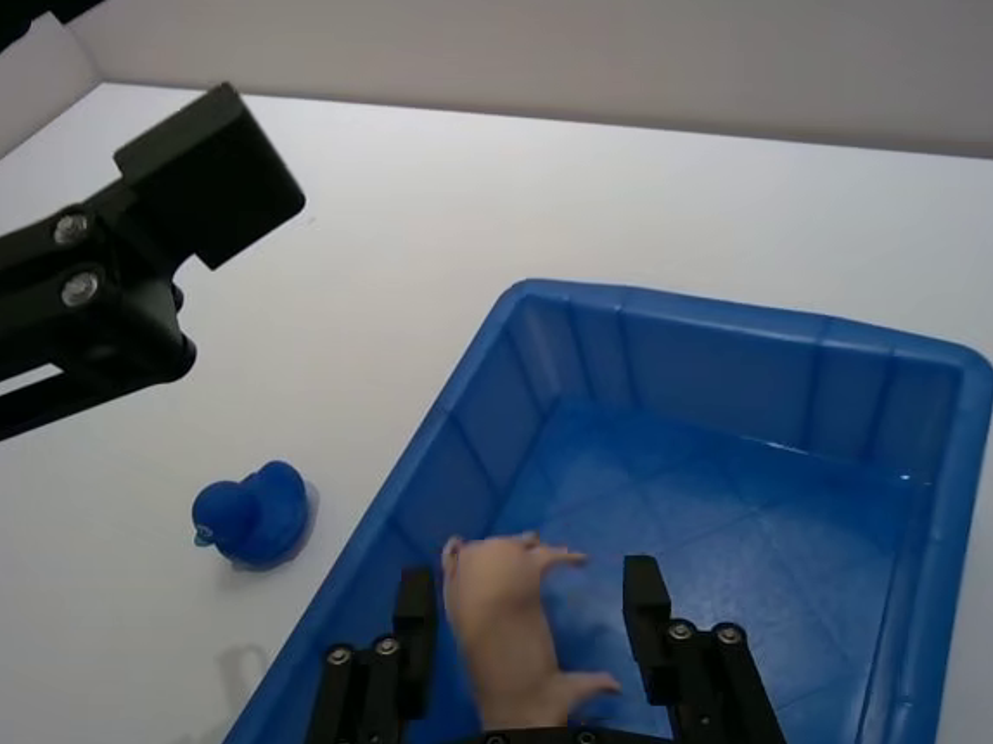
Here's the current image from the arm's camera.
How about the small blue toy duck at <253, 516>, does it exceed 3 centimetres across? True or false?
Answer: true
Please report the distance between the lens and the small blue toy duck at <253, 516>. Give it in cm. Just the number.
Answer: 31.0
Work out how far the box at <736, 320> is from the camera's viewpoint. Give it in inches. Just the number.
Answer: 9.9
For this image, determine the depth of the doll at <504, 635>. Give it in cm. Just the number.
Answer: 22.4
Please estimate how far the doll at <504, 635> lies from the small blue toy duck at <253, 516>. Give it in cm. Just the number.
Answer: 14.6
